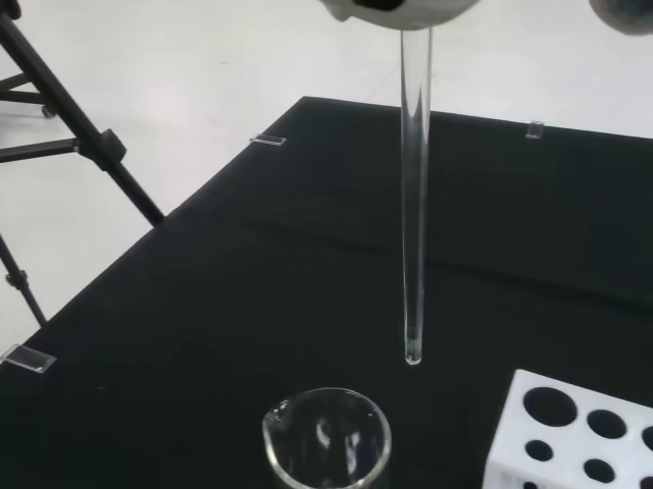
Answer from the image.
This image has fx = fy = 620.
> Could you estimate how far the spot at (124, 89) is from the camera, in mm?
2918 mm
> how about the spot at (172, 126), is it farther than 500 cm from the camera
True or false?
false
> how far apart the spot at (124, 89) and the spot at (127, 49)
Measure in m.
0.555 m
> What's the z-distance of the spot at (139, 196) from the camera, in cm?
72.7 cm
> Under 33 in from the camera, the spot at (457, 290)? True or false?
true
